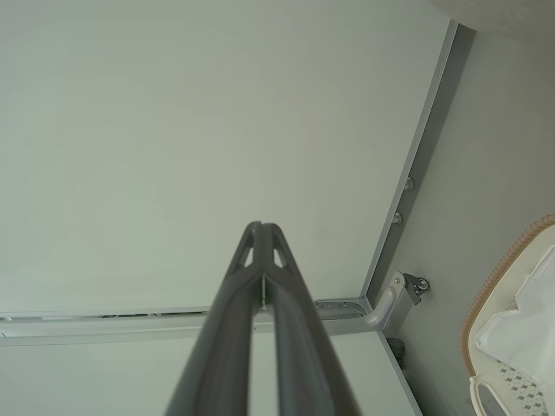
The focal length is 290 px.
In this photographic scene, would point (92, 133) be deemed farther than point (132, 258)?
No

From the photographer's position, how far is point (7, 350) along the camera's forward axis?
0.643m

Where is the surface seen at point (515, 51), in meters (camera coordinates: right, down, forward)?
(0.412, -0.272, 0.503)

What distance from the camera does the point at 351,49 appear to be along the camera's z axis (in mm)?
553

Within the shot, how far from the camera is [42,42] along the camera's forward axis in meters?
0.459

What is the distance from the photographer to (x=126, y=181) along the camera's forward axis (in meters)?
0.619

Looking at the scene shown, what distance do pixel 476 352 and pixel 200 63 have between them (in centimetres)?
66.7

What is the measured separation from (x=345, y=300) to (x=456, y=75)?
27.45 inches

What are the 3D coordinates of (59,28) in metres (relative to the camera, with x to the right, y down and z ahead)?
(-0.384, -0.319, 0.454)

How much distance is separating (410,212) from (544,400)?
0.495 meters

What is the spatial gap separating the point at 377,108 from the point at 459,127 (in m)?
0.185

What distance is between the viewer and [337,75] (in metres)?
0.576

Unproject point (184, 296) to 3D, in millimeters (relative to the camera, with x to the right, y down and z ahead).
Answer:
(-283, 270, 841)

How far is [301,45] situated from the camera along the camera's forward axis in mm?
537

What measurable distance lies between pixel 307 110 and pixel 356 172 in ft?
0.655

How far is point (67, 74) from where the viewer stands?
49.2 cm

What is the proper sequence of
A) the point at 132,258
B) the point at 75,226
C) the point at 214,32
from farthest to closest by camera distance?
the point at 132,258 > the point at 75,226 > the point at 214,32

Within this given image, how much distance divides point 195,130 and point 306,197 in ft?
1.027

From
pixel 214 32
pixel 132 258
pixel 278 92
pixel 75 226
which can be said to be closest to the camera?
pixel 214 32

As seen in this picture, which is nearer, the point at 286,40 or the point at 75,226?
the point at 286,40

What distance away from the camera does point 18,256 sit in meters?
0.670

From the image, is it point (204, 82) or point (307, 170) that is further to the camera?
point (307, 170)

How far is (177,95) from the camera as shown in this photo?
0.548 m
